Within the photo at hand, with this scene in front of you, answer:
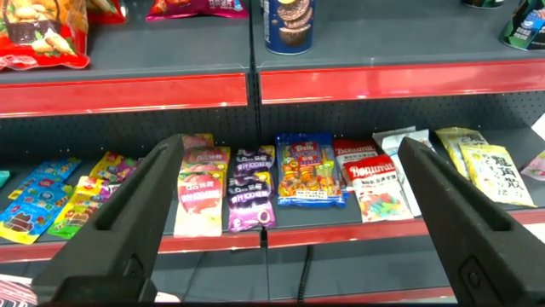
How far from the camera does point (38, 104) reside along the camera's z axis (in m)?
0.369

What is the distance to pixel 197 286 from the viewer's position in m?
0.961

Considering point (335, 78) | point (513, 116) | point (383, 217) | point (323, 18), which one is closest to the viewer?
point (335, 78)

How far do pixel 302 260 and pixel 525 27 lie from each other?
876mm

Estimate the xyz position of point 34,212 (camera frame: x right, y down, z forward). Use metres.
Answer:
(-0.647, 0.146, 0.745)

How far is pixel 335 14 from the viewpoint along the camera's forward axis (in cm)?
47.6

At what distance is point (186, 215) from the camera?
66.6 centimetres

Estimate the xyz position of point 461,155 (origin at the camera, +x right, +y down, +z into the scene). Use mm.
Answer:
(531, -8, 795)

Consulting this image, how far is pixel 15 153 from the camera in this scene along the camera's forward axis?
0.851 metres

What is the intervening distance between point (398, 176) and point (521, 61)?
399mm

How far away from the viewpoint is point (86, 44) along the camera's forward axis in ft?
1.385

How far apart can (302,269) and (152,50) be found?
856 millimetres

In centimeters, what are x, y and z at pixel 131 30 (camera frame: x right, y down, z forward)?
(-23.6, -21.1, 45.6)

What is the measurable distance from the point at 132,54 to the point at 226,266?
0.811 metres

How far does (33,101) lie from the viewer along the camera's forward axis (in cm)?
36.8

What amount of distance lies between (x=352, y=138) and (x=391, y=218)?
284 millimetres

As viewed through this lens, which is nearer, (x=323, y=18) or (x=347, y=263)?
(x=323, y=18)

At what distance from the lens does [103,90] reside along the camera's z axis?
361 millimetres

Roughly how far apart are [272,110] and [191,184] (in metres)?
0.294

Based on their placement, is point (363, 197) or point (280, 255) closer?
point (363, 197)

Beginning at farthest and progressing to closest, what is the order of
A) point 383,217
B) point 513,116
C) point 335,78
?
point 513,116, point 383,217, point 335,78

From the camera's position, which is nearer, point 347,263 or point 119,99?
point 119,99

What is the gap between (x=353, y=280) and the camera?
0.978m
